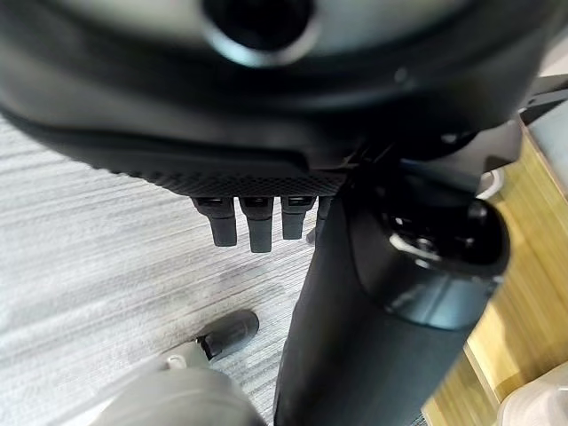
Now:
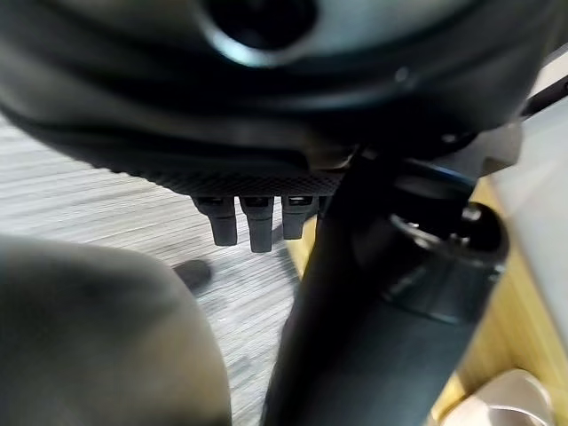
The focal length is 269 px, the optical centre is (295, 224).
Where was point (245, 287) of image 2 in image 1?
[294, 273]
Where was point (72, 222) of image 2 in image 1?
[155, 211]
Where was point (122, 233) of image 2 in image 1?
[192, 221]
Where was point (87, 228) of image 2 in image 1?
[166, 216]
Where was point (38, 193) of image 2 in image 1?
[130, 186]
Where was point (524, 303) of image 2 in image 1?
out of view
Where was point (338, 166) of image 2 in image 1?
on the gripper
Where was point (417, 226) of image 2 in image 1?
on the gripper
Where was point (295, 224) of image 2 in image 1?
on the gripper
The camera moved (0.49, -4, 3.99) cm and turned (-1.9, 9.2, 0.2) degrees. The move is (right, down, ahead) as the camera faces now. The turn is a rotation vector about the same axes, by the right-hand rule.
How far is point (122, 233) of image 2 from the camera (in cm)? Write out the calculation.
Match in image 1: (192, 221)
Lens distortion: small
With the camera's turn undone = (192, 221) rotated by (1.9, -9.2, -0.2) degrees = (139, 212)
Shift in y = 212 - 233 = -21 px
Pixels from centre = 212 - 224 = -12 px
Depth = (focal length × move down - pixels from centre × move ahead) / shift = (269 × (-4) - (-12) × 3.99) / (-21) = (-1076 - (-47.88)) / (-21) = -1028.12 / (-21) = 49.0 cm
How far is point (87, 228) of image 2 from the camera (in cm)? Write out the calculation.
Match in image 1: (166, 216)
Lens distortion: small
With the camera's turn undone = (166, 216) rotated by (1.9, -9.2, -0.2) degrees = (108, 206)
Shift in y = 206 - 228 = -22 px
Pixels from centre = 206 - 224 = -18 px
Depth = (focal length × move down - pixels from centre × move ahead) / shift = (269 × (-4) - (-18) × 3.99) / (-22) = (-1076 - (-71.82)) / (-22) = -1004.18 / (-22) = 45.6 cm
